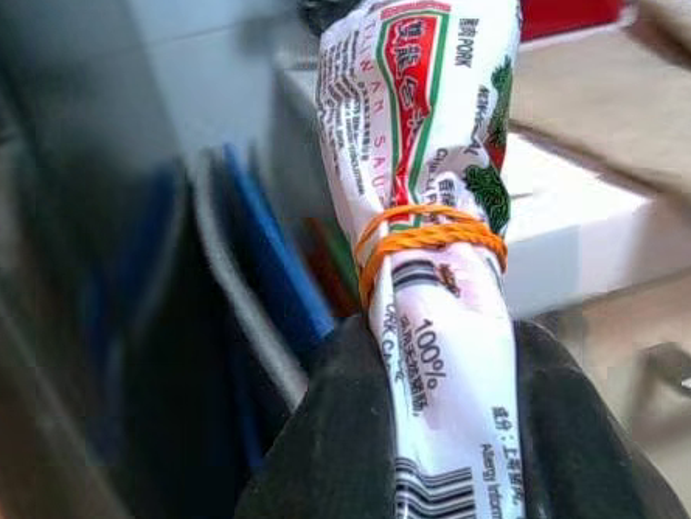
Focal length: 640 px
Question: Please report the distance between the lens and the white printed food packet at (423, 199). Use inches. Leave out the unit.
Answer: 3.7

Question: Please report the distance between the lens and point (427, 365). Use inches. Leave out the unit.
Answer: 2.8

Question: Please report the distance between the lens and point (496, 145). Use inches. Leave out the unit.
Answer: 4.0

Question: Please report the distance between the lens and point (545, 370). Use inches. Leave out the unit.
Answer: 2.7

Question: Please report the distance between the lens and point (309, 488). Use inches. Leave out the unit.
Answer: 2.4

Question: Please report the distance between the lens and point (373, 484). Use inches. Leave out the unit.
Answer: 2.4

Question: Could you estimate how far point (364, 431) is from the camera? Use inches. Leave out the unit.
Answer: 2.6

Question: Looking at this photo, what's the depth of point (620, 438)? Use inches. Leave out the unit.
Answer: 2.4

